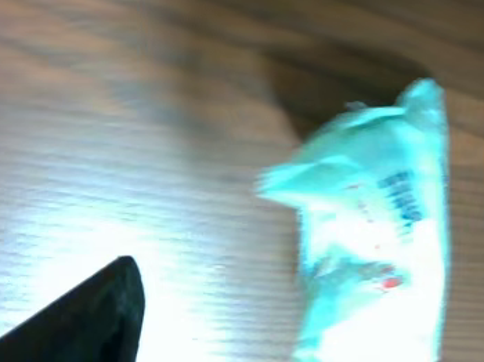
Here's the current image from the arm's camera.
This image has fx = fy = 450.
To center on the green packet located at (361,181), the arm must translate right.
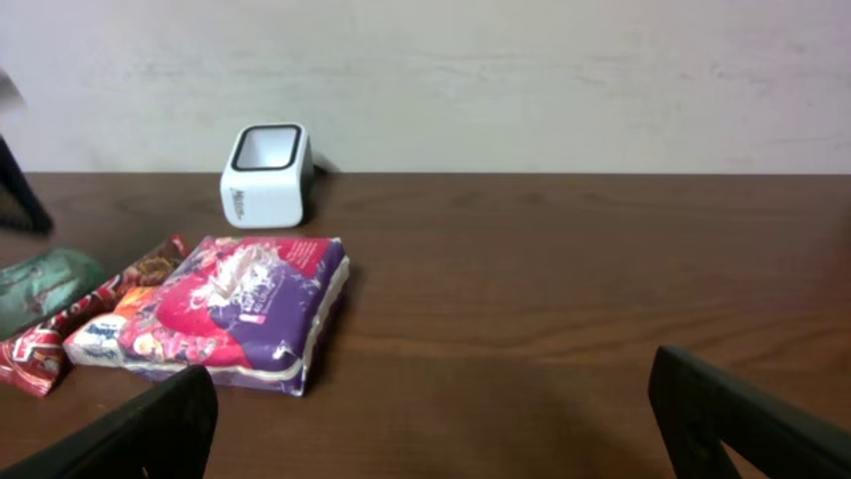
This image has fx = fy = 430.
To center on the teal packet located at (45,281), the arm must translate left.
